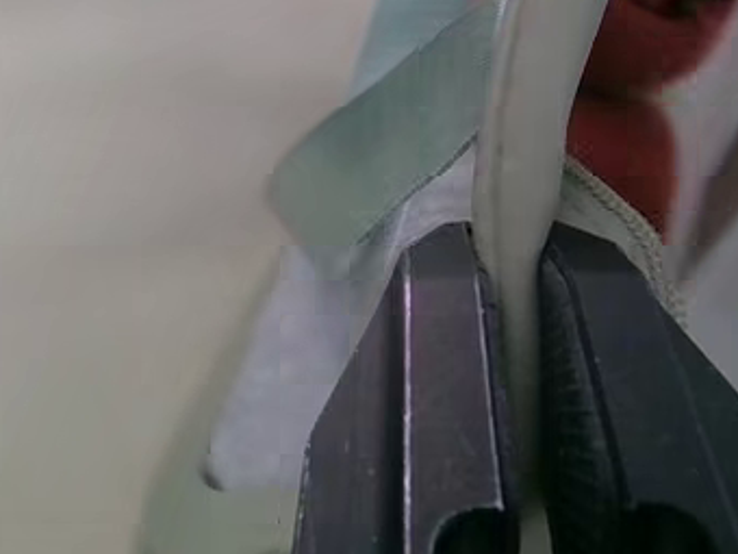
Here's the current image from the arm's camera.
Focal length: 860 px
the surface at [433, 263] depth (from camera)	0.078m
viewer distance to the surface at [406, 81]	0.119m
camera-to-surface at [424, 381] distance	0.067m
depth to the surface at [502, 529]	0.061m
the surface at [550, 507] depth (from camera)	0.072m
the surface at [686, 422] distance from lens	0.063m
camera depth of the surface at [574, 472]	0.067m
